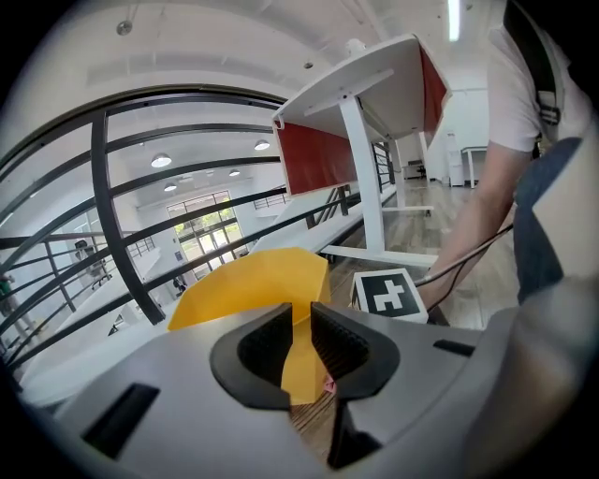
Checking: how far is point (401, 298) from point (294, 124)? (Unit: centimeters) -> 78.8
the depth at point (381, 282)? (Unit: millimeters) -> 138
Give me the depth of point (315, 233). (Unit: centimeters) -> 97.0
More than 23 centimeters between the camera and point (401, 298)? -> Nope.
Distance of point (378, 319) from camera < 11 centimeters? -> Yep.
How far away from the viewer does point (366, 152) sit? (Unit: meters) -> 0.413
